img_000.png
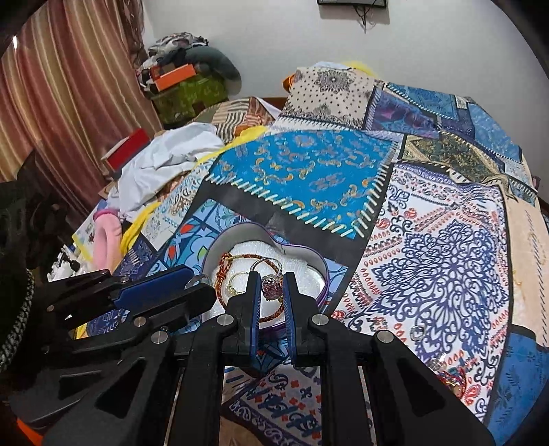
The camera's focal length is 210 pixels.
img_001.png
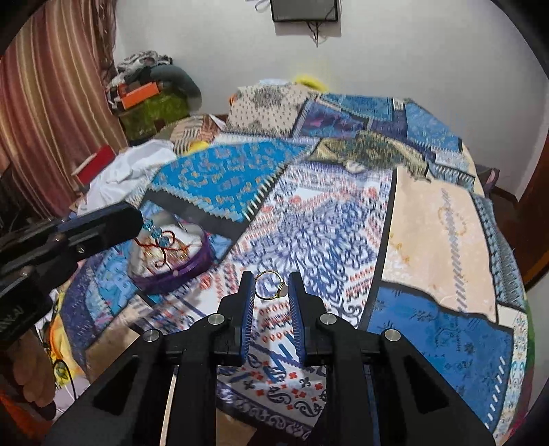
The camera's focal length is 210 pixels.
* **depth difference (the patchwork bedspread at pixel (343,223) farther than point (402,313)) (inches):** 2.6
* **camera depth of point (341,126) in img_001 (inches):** 22.0
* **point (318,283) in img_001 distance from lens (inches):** 6.4
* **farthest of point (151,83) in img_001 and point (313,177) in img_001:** point (151,83) in img_001
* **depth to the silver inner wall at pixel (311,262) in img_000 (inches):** 6.4
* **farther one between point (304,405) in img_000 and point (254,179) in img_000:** point (254,179) in img_000
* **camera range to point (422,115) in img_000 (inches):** 16.2
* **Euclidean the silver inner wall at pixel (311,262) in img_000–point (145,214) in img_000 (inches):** 20.4
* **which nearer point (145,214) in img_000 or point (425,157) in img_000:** point (425,157) in img_000
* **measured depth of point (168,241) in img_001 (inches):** 9.2
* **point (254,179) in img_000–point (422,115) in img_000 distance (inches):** 21.3
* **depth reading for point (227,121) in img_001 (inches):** 23.9
